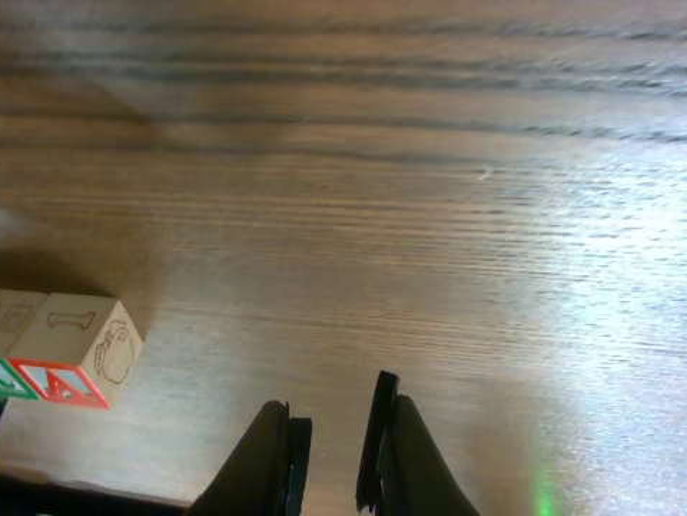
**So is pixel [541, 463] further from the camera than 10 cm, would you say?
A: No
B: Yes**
B

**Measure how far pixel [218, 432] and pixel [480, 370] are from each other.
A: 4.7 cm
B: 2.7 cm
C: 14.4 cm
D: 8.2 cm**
C

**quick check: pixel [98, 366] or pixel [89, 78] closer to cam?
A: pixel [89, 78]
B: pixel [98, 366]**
A

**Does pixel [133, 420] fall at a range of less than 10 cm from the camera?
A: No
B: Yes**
A

